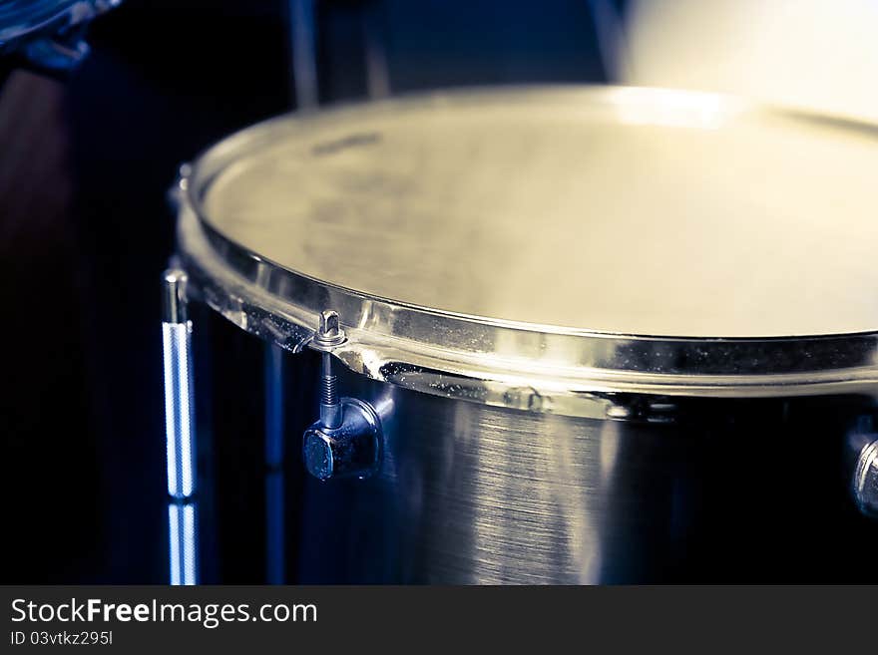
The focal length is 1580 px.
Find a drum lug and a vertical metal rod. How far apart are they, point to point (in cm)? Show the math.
Drum lug: at (340, 421), depth: about 57.9 cm
Vertical metal rod: at (180, 430), depth: about 63.5 cm
Gap across the image: about 6.9 cm
Depth gap = 63.5 - 57.9 = 5.6 cm
Distance = sqrt(gap across the image^2 + depth gap^2) = sqrt(6.9^2 + 5.6^2) = 8.9 cm
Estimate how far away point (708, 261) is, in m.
0.65
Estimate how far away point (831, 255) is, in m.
0.65
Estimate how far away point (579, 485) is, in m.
0.56
